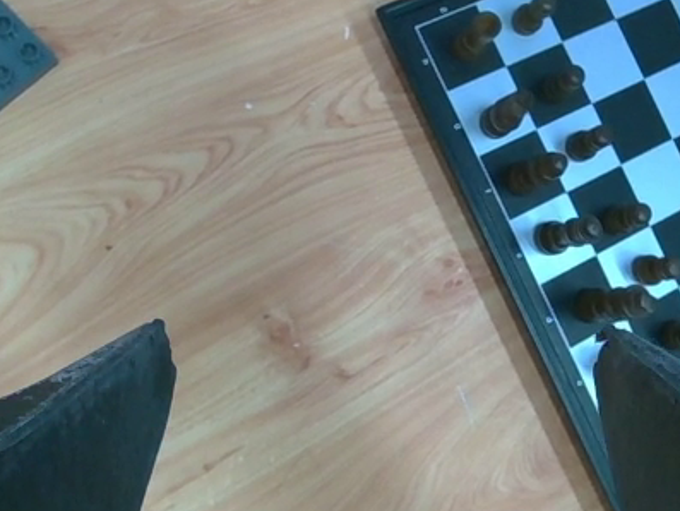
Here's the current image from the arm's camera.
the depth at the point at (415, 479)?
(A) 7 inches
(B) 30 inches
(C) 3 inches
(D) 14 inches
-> D
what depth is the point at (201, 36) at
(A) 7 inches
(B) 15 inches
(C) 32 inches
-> B
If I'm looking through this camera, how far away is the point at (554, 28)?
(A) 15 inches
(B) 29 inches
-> A
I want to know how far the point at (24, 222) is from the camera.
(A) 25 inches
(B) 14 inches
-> B
